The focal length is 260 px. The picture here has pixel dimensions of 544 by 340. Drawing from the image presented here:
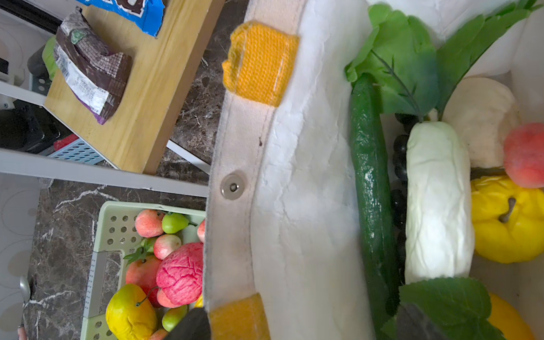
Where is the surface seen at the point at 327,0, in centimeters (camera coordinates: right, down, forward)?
(3.3, -9.4, 15.3)

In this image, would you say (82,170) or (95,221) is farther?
(95,221)

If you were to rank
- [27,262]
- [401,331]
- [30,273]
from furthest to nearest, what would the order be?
[27,262], [30,273], [401,331]

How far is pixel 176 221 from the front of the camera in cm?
39.8

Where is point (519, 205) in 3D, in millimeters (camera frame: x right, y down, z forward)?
(178, 24, 167)

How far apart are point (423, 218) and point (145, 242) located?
1.256ft

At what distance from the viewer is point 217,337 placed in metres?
0.134

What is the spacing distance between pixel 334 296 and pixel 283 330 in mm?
59

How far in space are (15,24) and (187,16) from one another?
0.742 meters

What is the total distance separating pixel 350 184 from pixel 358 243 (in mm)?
51

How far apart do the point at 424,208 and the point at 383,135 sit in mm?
69

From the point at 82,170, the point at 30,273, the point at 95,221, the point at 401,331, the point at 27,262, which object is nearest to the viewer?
the point at 401,331

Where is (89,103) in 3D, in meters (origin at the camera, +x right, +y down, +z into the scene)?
(-0.157, -0.054, 0.252)

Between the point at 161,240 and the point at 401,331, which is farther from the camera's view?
the point at 161,240

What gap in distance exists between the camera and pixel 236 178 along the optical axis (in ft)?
0.527

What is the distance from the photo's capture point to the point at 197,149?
430mm

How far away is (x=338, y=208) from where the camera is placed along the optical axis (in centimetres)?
21.7

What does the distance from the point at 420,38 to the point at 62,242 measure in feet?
2.325

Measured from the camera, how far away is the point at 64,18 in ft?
2.415

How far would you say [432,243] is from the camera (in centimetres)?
15.9

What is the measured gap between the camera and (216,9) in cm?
21.7

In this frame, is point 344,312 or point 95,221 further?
point 95,221

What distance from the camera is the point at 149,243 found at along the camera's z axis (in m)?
0.408
